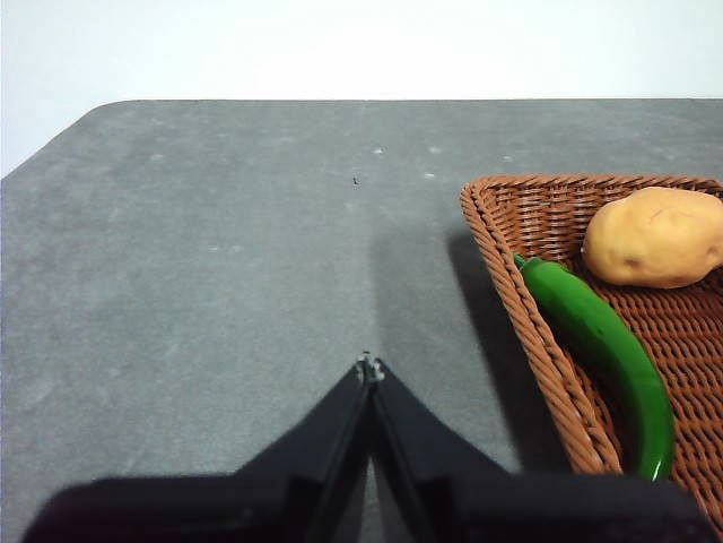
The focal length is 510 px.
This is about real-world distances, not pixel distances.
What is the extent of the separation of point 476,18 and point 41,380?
0.628m

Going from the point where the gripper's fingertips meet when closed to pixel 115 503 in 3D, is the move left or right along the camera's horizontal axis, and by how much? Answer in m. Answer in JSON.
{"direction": "left", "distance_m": 0.026}

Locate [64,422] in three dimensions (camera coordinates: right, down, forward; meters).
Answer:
(-0.153, 0.075, 0.258)

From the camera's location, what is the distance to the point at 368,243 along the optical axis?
40.4 cm

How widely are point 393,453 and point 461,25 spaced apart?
26.94 inches

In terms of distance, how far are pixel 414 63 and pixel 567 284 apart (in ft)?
1.626

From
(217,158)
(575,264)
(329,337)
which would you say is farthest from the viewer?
(217,158)

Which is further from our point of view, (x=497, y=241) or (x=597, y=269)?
(x=597, y=269)

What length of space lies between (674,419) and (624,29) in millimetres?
616

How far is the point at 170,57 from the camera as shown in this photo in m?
0.662

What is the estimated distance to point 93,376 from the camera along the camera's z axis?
0.284m

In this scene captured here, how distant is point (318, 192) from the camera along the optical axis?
0.476 metres

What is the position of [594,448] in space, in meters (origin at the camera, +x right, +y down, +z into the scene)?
(0.081, 0.064, 0.186)

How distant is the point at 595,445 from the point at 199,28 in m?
0.657

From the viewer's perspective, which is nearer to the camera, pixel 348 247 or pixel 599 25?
pixel 348 247

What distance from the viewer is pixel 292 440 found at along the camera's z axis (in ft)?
0.294

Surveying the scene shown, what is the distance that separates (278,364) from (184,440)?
0.064 m

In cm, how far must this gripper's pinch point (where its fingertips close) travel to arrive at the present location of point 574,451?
9.6

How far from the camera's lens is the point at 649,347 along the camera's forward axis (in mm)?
292

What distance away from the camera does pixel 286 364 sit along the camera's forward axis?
29.4 centimetres

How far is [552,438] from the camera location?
0.253 meters

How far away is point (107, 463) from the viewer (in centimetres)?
23.9

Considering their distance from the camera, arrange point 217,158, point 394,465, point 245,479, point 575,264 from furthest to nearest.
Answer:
point 217,158 → point 575,264 → point 394,465 → point 245,479

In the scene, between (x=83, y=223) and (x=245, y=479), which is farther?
(x=83, y=223)

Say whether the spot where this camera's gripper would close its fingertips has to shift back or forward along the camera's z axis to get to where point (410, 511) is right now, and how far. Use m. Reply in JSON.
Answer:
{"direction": "back", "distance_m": 0.054}

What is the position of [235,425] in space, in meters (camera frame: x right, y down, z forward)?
(-0.067, 0.077, 0.258)

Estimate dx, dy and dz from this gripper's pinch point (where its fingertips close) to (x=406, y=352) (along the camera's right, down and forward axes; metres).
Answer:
(0.021, 0.021, 0.171)
